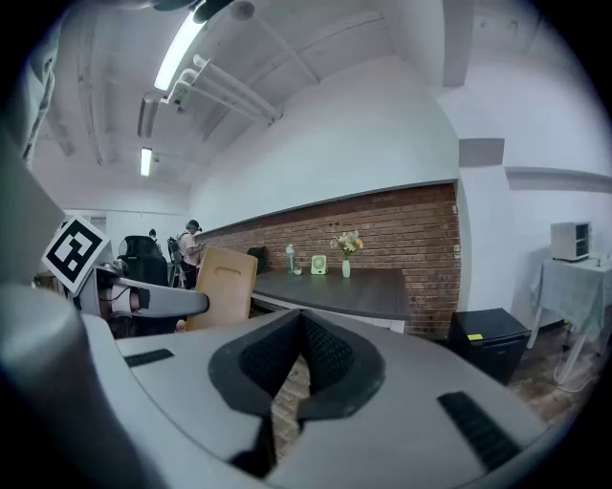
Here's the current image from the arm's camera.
Prompt: the depth at the tan tray at (222, 286)?
Response: 18 centimeters.

Prompt: Is the camera more than 90 centimeters away from point (311, 136)?
Response: Yes.

Prompt: Which is at a greater distance from the camera, point (401, 310) or point (196, 223)?
Response: Point (196, 223).

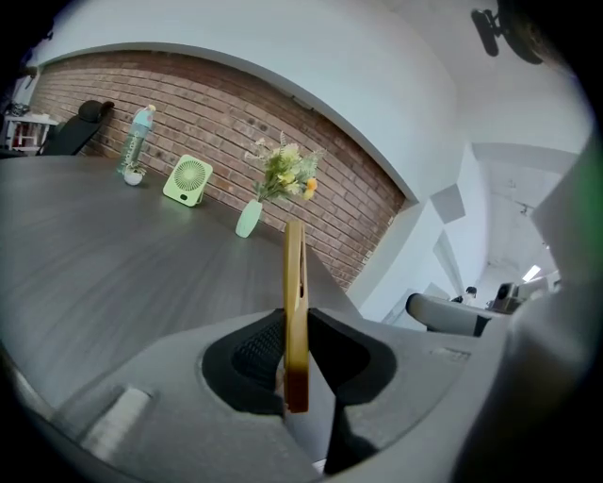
Prompt: the depth at the calculator at (294, 303)?
Response: 10 centimeters.

Prompt: Is the camera more than 5 centimeters away from point (301, 329)?
Response: Yes.

Prompt: Which is at a greater distance from the camera, point (329, 171) or point (427, 283)?
Response: Point (427, 283).

